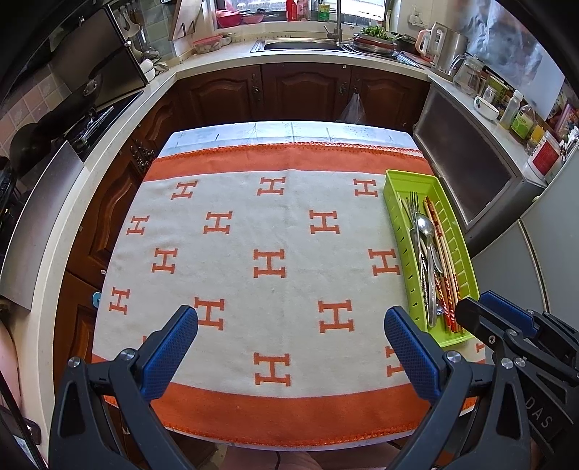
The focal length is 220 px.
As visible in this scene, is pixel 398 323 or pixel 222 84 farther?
pixel 222 84

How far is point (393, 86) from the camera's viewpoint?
716mm

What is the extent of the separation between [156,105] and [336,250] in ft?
2.46

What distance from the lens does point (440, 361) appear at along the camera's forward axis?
0.06 meters

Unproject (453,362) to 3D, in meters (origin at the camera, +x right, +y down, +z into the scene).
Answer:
(0.063, 0.045, 0.058)

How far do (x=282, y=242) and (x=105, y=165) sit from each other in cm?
45.2

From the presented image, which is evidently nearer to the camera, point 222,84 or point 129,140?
point 129,140

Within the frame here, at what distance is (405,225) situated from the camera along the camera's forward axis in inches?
11.55

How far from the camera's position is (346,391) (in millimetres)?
231

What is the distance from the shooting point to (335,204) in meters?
0.37

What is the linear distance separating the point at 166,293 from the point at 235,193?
0.21 meters

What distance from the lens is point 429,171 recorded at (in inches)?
16.61

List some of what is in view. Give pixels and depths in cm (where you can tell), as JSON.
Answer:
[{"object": "stove", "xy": [87, 127]}, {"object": "sink", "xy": [300, 43]}, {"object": "metal spoon", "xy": [424, 226], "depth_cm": 32.6}, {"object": "white blanket", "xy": [267, 224], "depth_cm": 35.1}, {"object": "green utensil tray", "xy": [394, 180]}, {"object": "steel cabinet", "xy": [470, 170], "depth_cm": 55.7}]

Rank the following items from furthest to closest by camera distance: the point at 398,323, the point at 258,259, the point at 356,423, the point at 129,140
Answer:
the point at 129,140, the point at 258,259, the point at 356,423, the point at 398,323

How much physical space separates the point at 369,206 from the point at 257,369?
31.4 centimetres

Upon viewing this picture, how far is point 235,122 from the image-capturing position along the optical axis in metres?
0.87

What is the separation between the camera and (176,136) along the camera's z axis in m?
0.50

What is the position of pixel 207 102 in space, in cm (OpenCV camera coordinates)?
(-34.5, -61.5, 76.6)
